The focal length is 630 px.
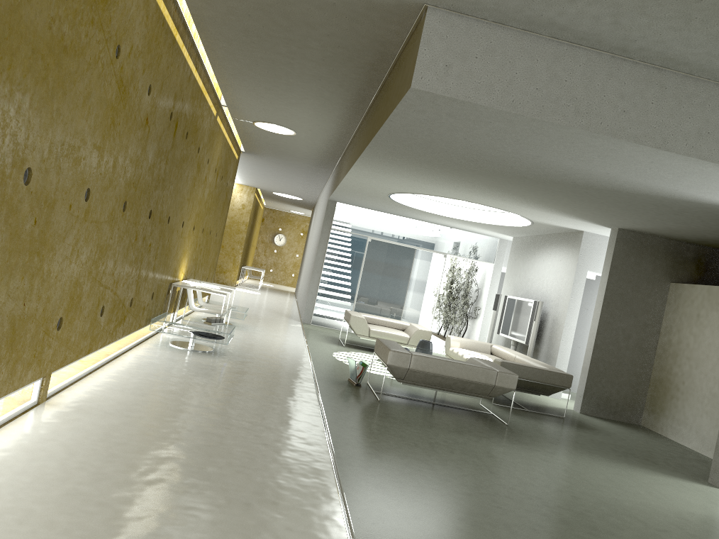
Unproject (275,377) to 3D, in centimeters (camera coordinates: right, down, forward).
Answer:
(-92, 118, 687)

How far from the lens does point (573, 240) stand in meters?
10.3

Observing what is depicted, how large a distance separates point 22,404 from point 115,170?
1.83 metres

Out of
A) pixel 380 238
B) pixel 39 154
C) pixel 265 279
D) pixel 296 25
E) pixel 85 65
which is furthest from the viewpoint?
pixel 265 279

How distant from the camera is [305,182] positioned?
53.7 ft

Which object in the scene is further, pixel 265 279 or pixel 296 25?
pixel 265 279

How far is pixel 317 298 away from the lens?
44.3ft

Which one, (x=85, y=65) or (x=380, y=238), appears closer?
(x=85, y=65)

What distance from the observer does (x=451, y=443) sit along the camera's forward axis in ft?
18.3

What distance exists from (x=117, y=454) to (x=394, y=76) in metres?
3.90

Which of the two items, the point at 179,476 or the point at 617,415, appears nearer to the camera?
the point at 179,476

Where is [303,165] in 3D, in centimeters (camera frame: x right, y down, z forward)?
(-121, -223, 1348)

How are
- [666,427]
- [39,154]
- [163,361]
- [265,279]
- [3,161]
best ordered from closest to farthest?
1. [3,161]
2. [39,154]
3. [163,361]
4. [666,427]
5. [265,279]

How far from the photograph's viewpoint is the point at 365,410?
6.16 meters

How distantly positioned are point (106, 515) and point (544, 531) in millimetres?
2537

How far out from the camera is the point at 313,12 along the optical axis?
5.10m

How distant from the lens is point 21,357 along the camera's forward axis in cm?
374

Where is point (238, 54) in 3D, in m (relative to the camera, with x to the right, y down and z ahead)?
(-1.28, -2.27, 6.65)

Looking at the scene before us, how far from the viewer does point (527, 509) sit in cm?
420

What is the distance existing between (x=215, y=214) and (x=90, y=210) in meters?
7.11

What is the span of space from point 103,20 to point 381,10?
2017 millimetres

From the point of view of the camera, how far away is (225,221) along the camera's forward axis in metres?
13.3

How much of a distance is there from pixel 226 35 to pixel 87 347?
3.21m
